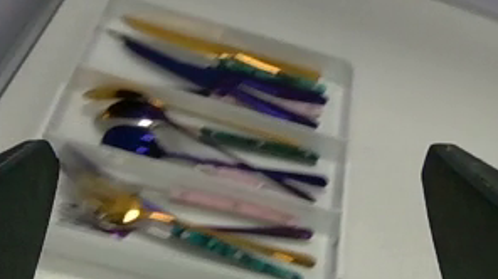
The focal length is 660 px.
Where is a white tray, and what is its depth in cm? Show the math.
Pixel: (105, 63)
Edge pixels: (50, 117), (343, 185)
Size in pixels = √((343 − 50)² + (185 − 117)²) = 301 px
Physical size ≈ 27.5 cm
Distance = focal length × physical size ÷ size in pixels = 660 × 27.5 ÷ 301 = 60.3 cm
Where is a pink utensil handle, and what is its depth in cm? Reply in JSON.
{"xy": [221, 204], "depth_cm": 56.9}
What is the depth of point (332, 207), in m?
0.60
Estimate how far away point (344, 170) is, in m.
0.62
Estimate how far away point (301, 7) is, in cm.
76.7
